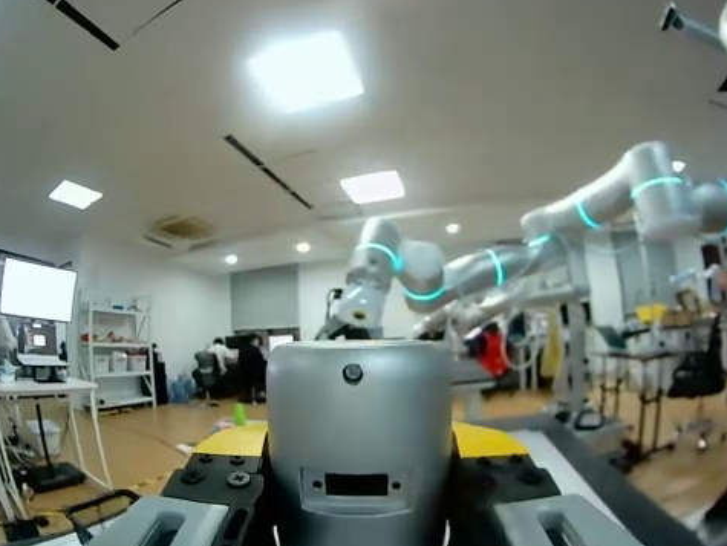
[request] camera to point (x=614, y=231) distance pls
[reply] 13.7 ft
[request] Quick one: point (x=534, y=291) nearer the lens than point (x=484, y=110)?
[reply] yes
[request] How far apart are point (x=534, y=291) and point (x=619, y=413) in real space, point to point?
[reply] 5.9 ft
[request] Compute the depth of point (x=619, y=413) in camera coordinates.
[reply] 6.9 ft
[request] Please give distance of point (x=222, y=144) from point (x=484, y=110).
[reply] 7.1 ft
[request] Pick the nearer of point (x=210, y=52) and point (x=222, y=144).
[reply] point (x=210, y=52)
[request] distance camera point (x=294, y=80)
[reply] 5.8 ft
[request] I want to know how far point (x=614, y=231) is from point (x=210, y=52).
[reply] 19.0 ft
